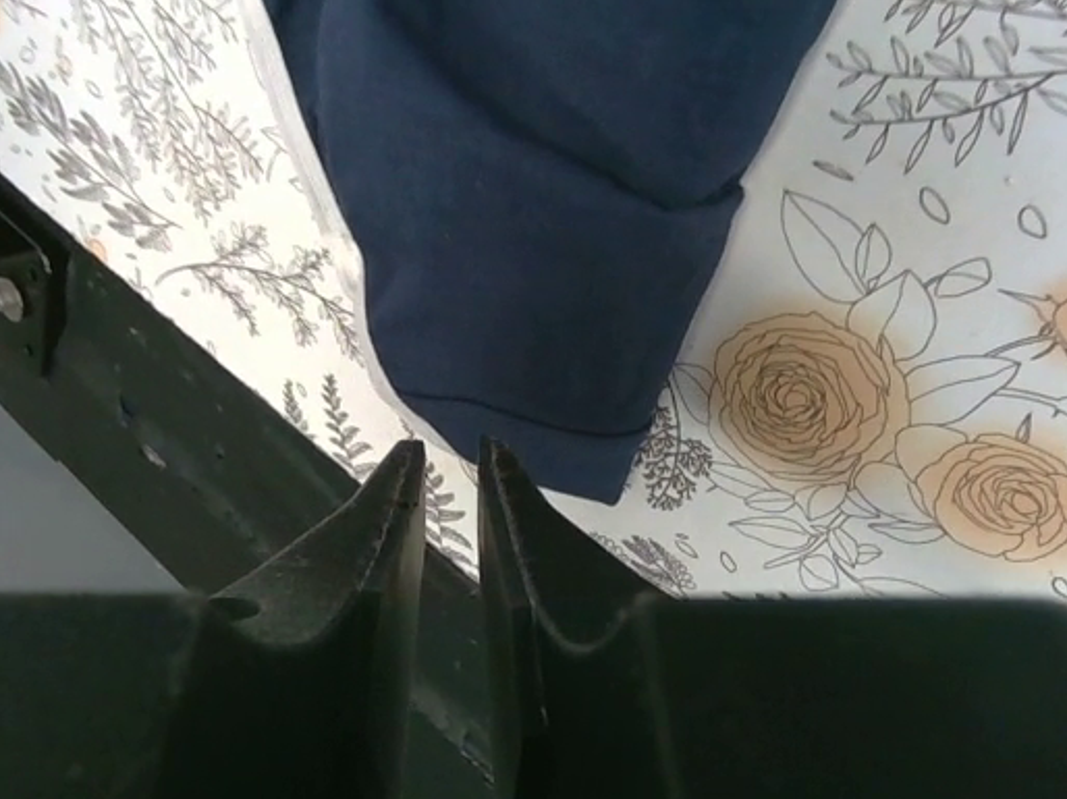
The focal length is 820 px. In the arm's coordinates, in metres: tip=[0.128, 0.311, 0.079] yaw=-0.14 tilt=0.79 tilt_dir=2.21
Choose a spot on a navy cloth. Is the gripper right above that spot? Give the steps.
Navy cloth: at (551, 48)
Where the gripper would land: (582, 374)
Error right in the image ~ -0.010 m
Error up in the image ~ 0.071 m
Image right, in the arm's axes = (cos(yaw), sin(yaw)) = (cos(-0.14), sin(-0.14)) = (0.990, -0.140)
Image up, in the arm's axes = (-sin(yaw), cos(yaw)) = (0.140, 0.990)
Move = error right * image right + error up * image up = -0.010 * (0.990, -0.140) + 0.071 * (0.140, 0.990) = (0.000, 0.072) m
Target = tip + move = (0.128, 0.311) + (0.000, 0.072) = (0.128, 0.383) m
Distance to move = sqrt(0.000**2 + 0.072**2) = 0.072 m
Lined up (within 0.02 m)? 0.072 >= 0.02, so no
